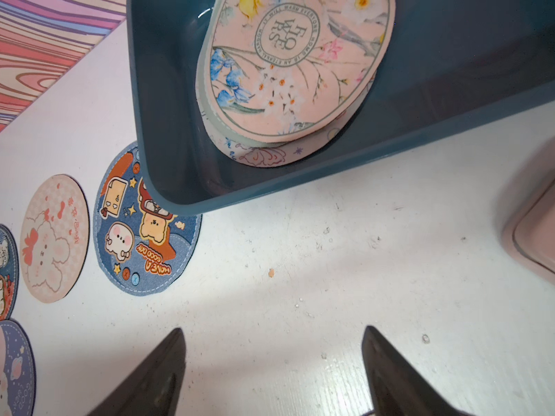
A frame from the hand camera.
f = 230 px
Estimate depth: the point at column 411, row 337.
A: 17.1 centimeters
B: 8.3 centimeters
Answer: A
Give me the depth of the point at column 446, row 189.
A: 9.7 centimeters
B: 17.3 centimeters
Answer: B
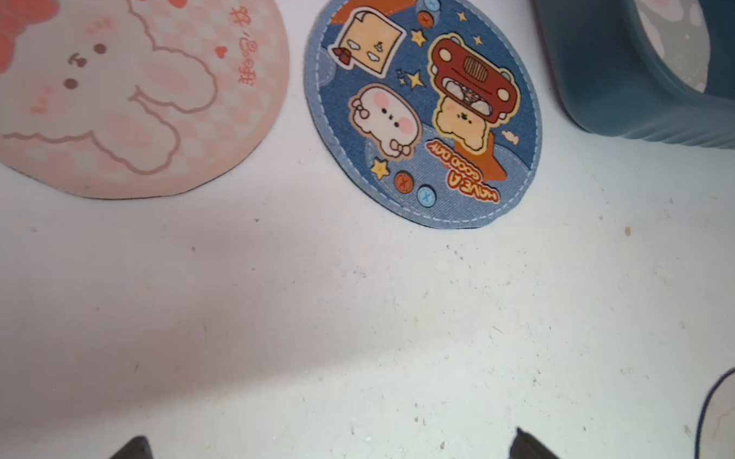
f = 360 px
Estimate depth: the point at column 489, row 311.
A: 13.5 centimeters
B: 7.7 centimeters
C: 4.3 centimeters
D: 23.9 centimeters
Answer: D
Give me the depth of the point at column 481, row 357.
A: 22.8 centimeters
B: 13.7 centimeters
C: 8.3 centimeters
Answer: A
